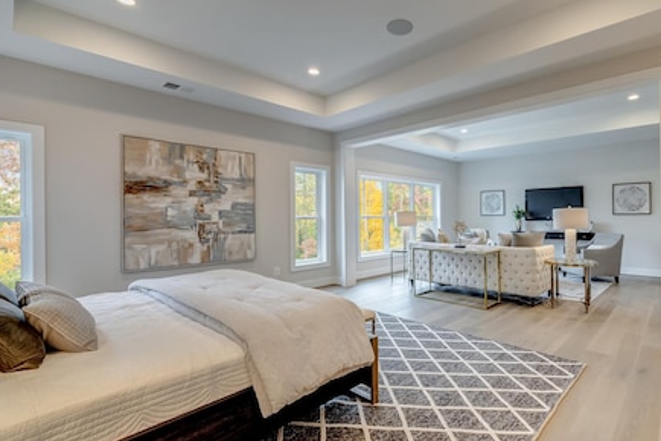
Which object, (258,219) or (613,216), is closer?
(258,219)

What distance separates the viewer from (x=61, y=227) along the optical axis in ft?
13.2

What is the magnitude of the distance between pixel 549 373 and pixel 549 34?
2.86 m

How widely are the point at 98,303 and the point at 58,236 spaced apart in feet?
5.59

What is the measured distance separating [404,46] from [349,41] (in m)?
0.57

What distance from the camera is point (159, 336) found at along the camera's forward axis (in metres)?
1.95

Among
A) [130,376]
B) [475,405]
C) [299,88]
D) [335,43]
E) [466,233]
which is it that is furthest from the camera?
[466,233]

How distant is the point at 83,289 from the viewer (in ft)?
13.6

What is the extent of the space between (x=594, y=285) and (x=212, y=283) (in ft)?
19.5

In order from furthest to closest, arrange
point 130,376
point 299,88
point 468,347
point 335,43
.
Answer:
point 299,88 → point 335,43 → point 468,347 → point 130,376

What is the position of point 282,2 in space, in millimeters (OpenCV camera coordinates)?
(-352, -1812, 3015)

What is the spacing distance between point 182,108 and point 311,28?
2.18 metres

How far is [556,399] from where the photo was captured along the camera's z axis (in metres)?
2.08

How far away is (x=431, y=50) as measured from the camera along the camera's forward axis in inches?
142

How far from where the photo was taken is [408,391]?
2397 mm

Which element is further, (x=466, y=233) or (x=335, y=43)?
(x=466, y=233)

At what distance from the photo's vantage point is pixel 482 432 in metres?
1.86

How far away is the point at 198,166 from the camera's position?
481 centimetres

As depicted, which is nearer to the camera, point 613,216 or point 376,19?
point 376,19

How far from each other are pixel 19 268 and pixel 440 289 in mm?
5072

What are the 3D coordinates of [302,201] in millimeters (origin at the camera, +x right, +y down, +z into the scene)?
(-389, -318, 6067)

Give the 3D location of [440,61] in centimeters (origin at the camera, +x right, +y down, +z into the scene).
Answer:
(123, -172, 361)

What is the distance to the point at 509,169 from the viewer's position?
815cm
